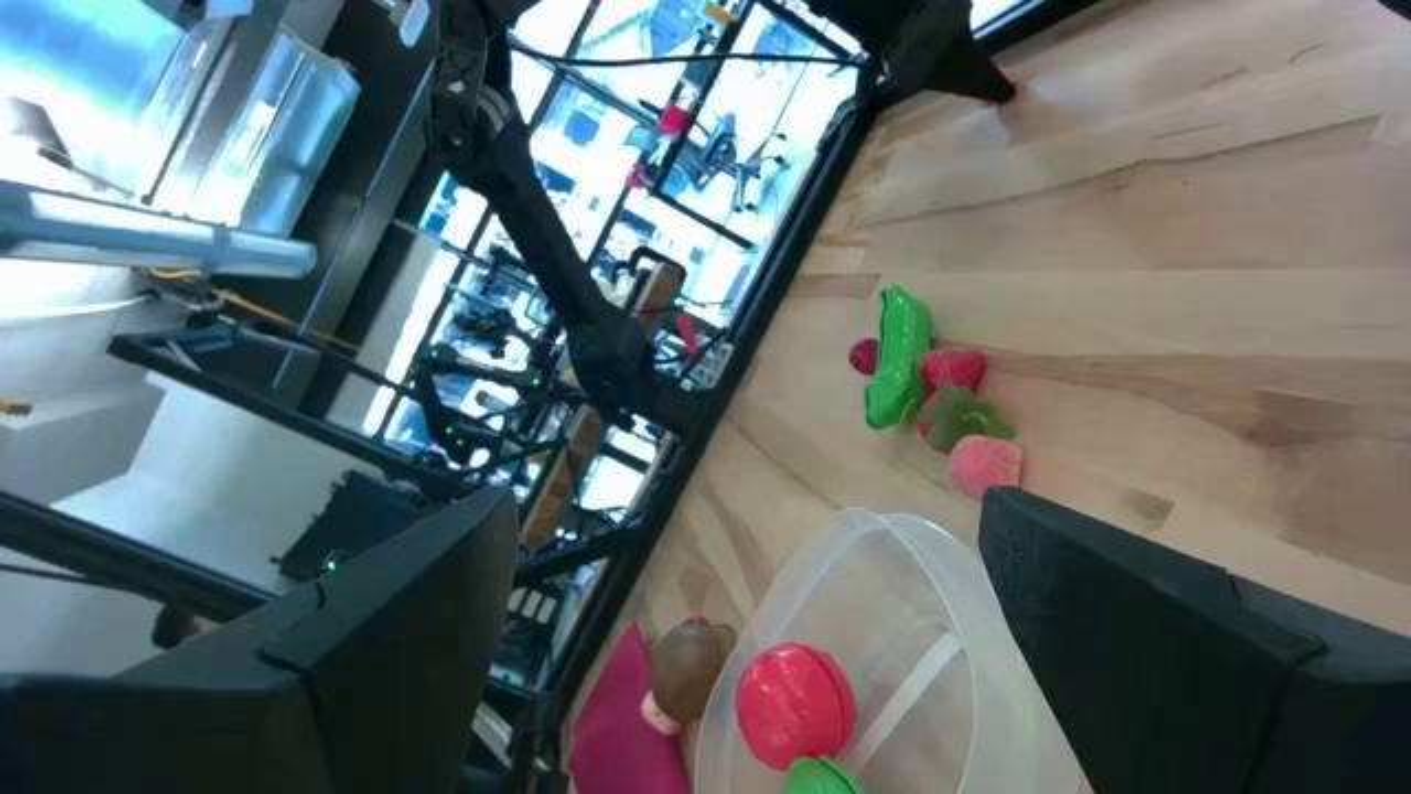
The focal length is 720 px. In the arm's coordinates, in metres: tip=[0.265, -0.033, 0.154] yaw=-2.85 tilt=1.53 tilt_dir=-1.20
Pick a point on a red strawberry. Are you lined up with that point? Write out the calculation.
Red strawberry: pixel (953, 365)
Where the gripper would land if lowered vertically: below the picture
Error right in the picture ≈ -0.014 m
Error up in the picture ≈ 0.249 m
Picture right, in the arm's axes = (cos(yaw), sin(yaw)) = (cos(-2.85), sin(-2.85)) = (-0.958, -0.287)
Picture up, in the arm's axes = (-sin(yaw), cos(yaw)) = (0.287, -0.958)
Move = error right · picture right + error up · picture up = -0.014 · (-0.958, -0.287) + 0.249 · (0.287, -0.958) = (0.085, -0.235) m
Target = tip + move = (0.265, -0.033) + (0.085, -0.235) = (0.350, -0.268) m
Distance to move = √(0.085² + (-0.235)²) = 0.250 m
Lined up (within 0.02 m)? 0.250 ≥ 0.02, so no
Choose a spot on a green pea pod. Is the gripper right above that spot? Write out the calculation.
Green pea pod: pixel (894, 395)
Where the gripper would land if lowered vertically: below the picture
Error right in the picture ≈ -0.049 m
Error up in the picture ≈ 0.271 m
Picture right, in the arm's axes = (cos(yaw), sin(yaw)) = (cos(-2.85), sin(-2.85)) = (-0.958, -0.287)
Picture up, in the arm's axes = (-sin(yaw), cos(yaw)) = (0.287, -0.958)
Move = error right · picture right + error up · picture up = -0.049 · (-0.958, -0.287) + 0.271 · (0.287, -0.958) = (0.125, -0.246) m
Target = tip + move = (0.265, -0.033) + (0.125, -0.246) = (0.390, -0.279) m
Distance to move = √(0.125² + (-0.246)²) = 0.276 m
Lined up (within 0.02 m)? 0.276 ≥ 0.02, so no
